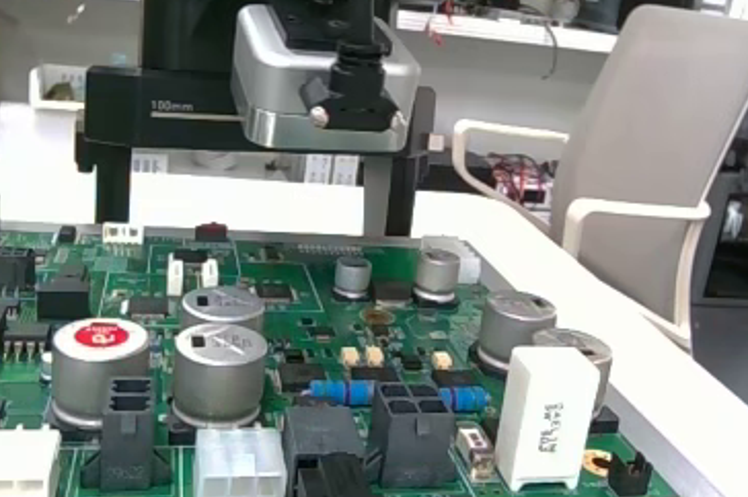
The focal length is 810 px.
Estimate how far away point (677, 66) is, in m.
1.412
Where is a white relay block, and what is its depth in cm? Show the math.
Position in the image: (547, 407)
Endpoints: (536, 482), (558, 350)
Size in pixels = √((558 - 536)² + (482 - 350)²) = 134 px
Real size ≈ 2.7 cm
Depth = focal length × real size / size in pixels = 810 × 2.7 / 134 = 16.3 cm
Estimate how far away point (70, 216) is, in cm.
67.2
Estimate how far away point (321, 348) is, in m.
0.212
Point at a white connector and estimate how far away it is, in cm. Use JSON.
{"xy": [13, 479], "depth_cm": 13.0}
